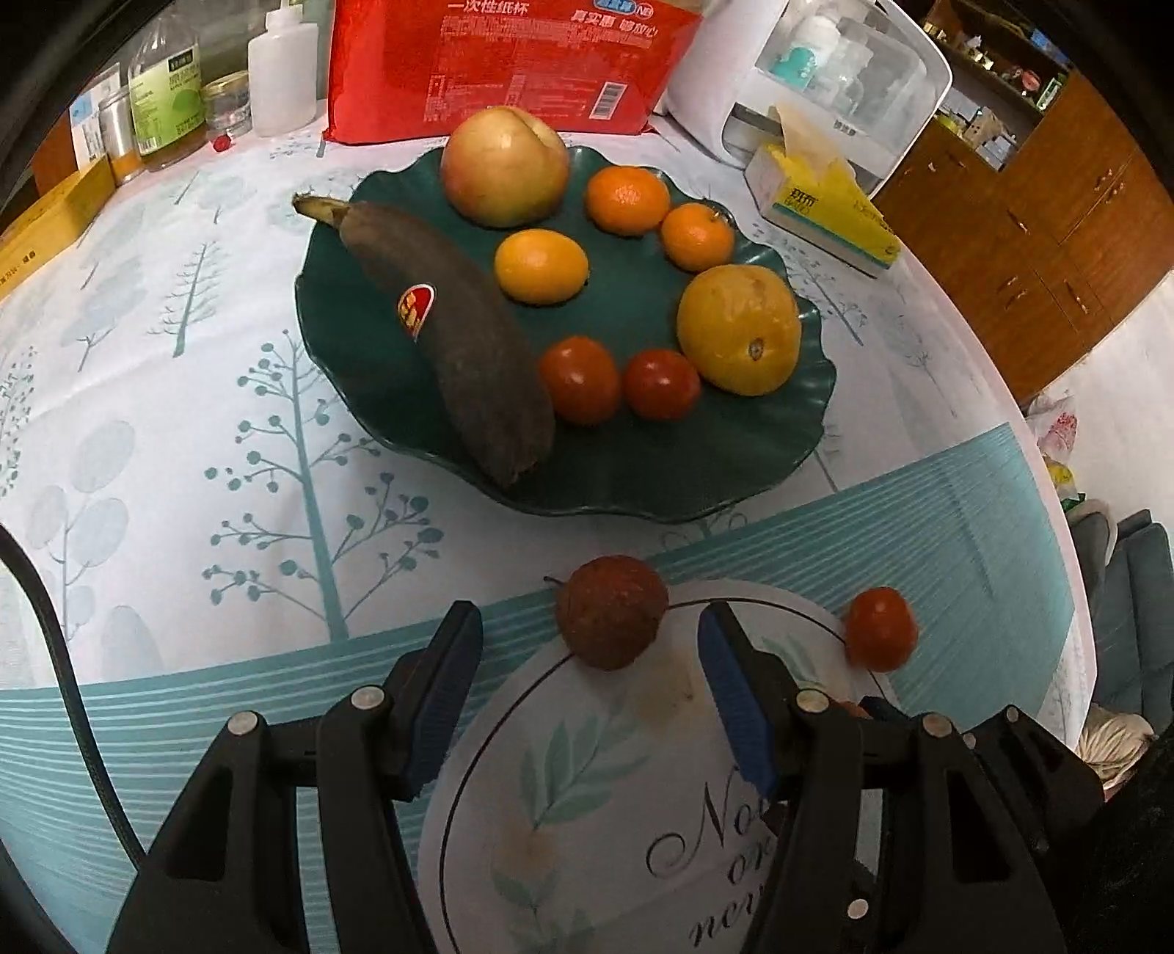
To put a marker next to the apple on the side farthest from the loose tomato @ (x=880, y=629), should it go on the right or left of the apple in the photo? left
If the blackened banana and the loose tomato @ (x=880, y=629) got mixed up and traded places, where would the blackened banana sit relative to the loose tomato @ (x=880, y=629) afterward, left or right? right
